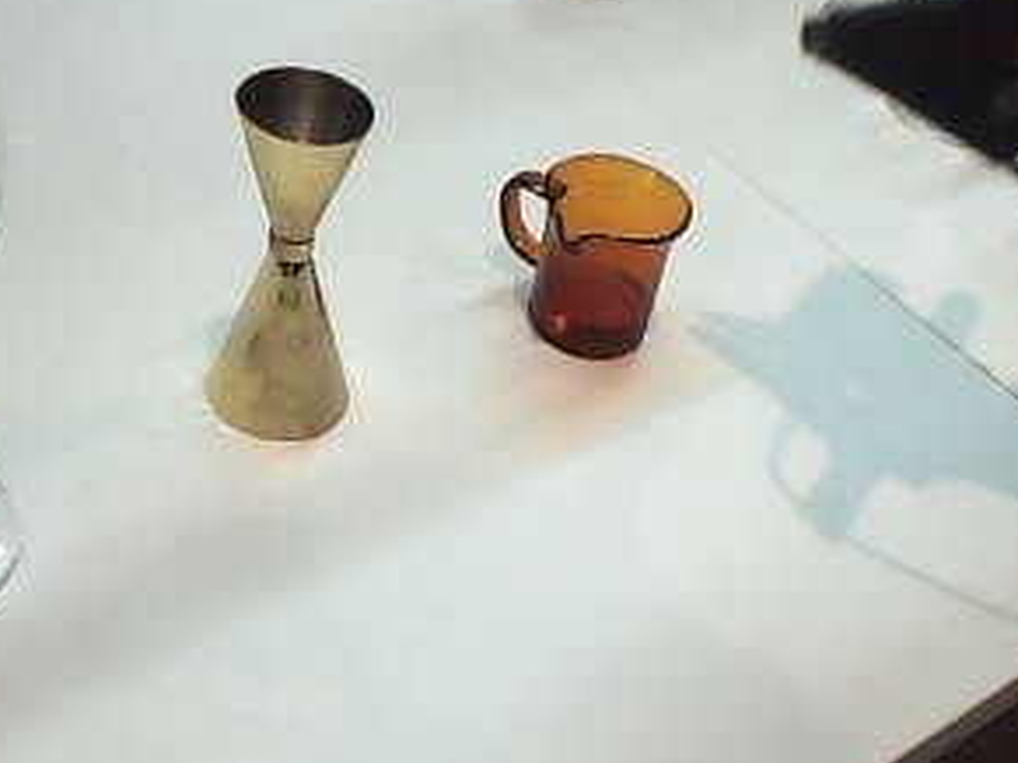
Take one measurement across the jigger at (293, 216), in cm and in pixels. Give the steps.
Real span ≈ 13.0 cm
Endpoints: (272, 435), (307, 73)
Span in the image = √((307 − 272)² + (435 − 73)²) = 364 px
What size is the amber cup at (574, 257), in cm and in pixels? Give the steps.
Real span ≈ 7.8 cm
Endpoints: (542, 337), (616, 155)
Span in the image = √((616 − 542)² + (337 − 155)²) = 196 px
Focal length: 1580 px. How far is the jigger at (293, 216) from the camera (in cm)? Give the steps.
Distance = focal length × real span ÷ span in the image = 1580 × 13.0 ÷ 364 = 56.4 cm
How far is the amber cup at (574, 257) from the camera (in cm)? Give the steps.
Distance = focal length × real span ÷ span in the image = 1580 × 7.8 ÷ 196 = 62.9 cm
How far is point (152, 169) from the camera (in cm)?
66.7
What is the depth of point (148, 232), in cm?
63.8
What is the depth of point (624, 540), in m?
0.571
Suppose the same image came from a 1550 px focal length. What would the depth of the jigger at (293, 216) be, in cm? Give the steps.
Distance = focal length × real span ÷ span in the image = 1550 × 13.0 ÷ 364 = 55.4 cm
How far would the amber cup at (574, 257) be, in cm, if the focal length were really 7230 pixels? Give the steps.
Distance = focal length × real span ÷ span in the image = 7230 × 7.8 ÷ 196 = 287.7 cm
